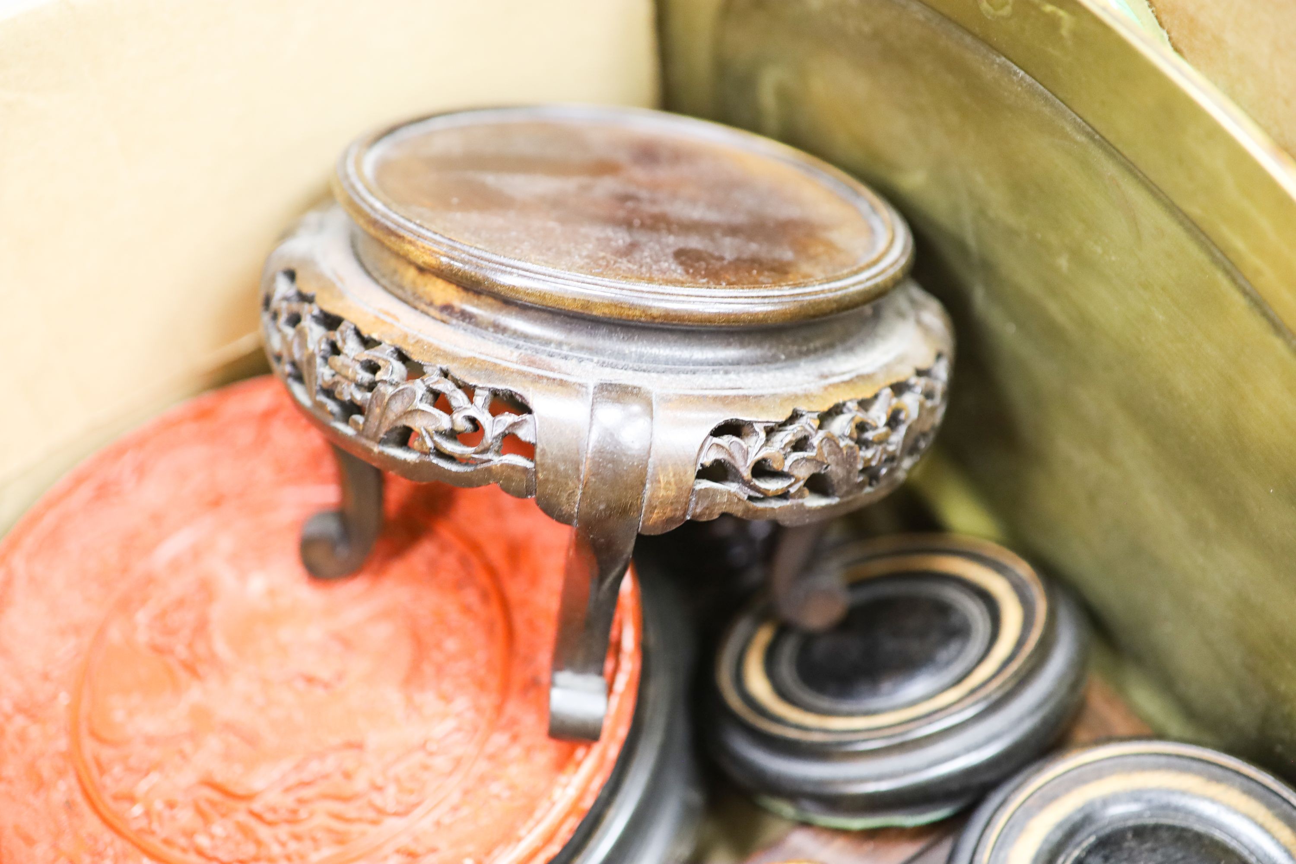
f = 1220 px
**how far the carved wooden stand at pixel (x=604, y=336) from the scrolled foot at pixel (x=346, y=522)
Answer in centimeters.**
Roughly 10.6 cm.

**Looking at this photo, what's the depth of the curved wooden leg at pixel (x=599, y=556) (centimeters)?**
Roughly 24.4 cm.

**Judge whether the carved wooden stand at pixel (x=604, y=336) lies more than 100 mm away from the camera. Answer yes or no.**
Yes.

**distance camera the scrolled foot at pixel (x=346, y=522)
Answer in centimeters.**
Roughly 31.3 cm.

